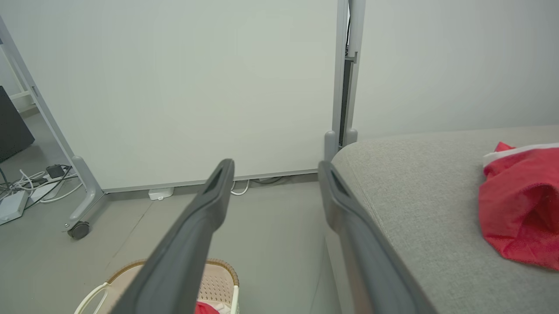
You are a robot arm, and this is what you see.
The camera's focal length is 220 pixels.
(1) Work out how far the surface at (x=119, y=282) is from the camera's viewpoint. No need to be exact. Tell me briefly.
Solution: The distance between the lens and the surface at (x=119, y=282) is 18 in.
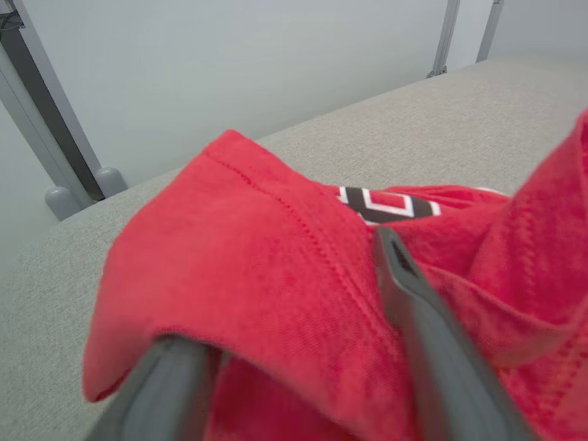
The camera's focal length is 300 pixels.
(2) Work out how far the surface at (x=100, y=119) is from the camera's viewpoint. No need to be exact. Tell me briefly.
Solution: The distance between the lens and the surface at (x=100, y=119) is 20 in.
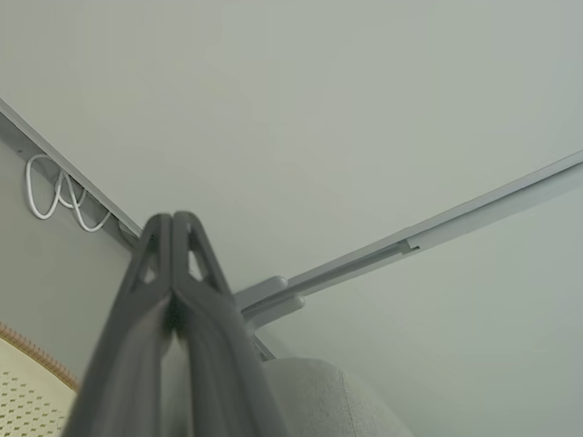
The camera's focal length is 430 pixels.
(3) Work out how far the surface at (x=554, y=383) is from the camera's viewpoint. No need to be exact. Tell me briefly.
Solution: The distance between the lens and the surface at (x=554, y=383) is 50 in.
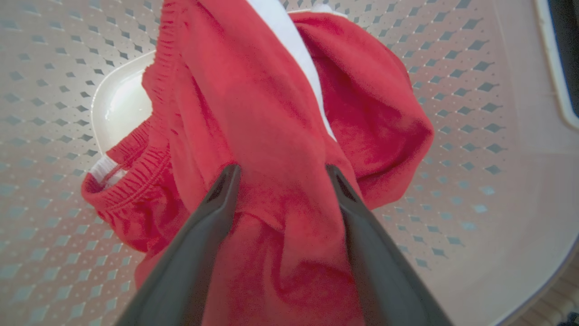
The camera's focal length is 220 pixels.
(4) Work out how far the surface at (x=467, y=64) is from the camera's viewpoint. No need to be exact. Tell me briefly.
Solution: The distance between the lens and the surface at (x=467, y=64) is 5 in.
